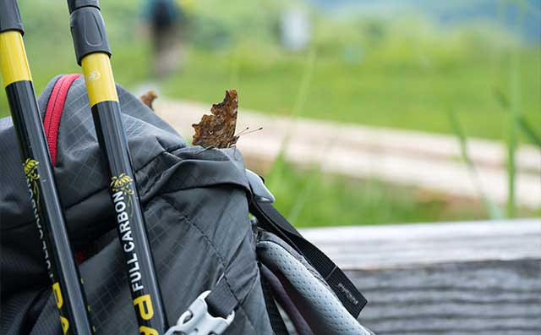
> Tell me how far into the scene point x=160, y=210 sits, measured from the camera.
715 millimeters
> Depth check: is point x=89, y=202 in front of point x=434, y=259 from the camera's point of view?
yes
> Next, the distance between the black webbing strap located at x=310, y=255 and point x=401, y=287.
144 millimeters
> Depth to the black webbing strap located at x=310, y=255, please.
778 millimeters
